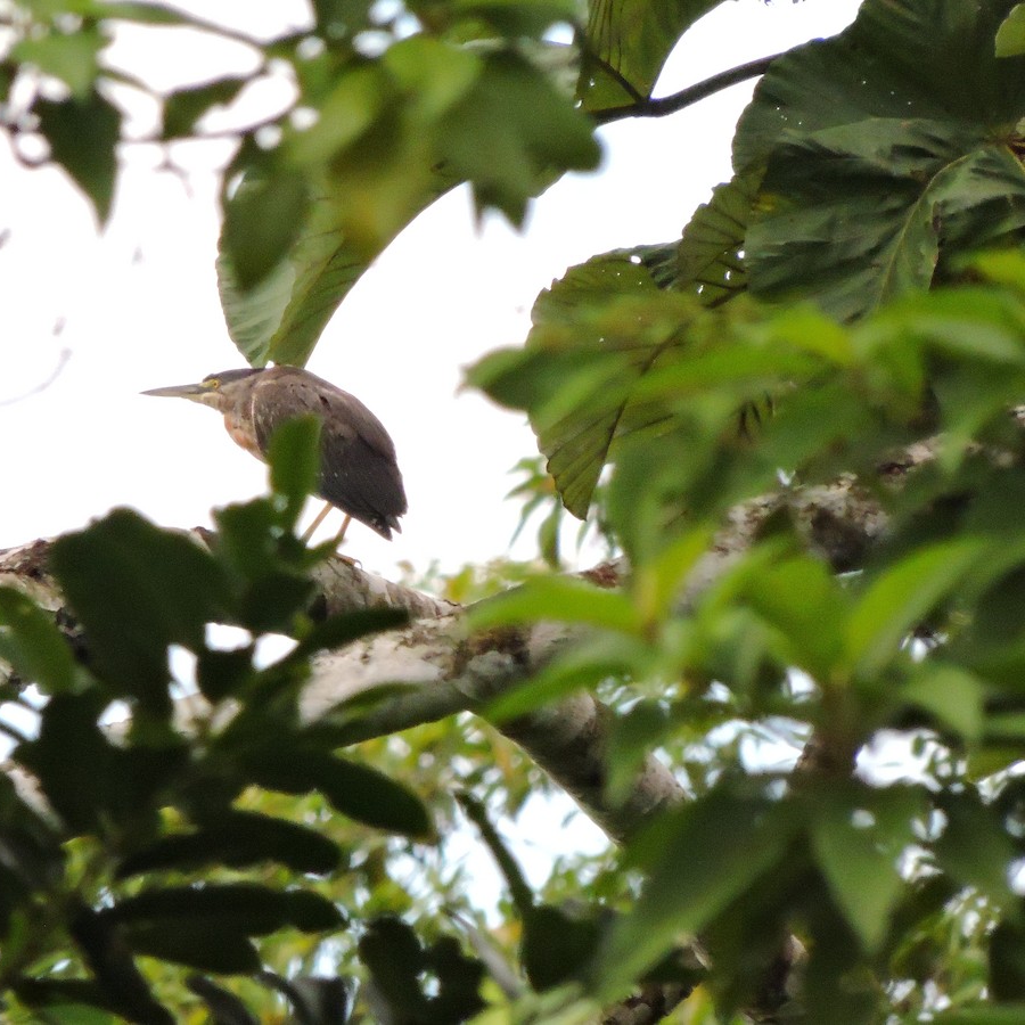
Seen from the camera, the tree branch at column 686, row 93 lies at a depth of two hundred six centimetres.
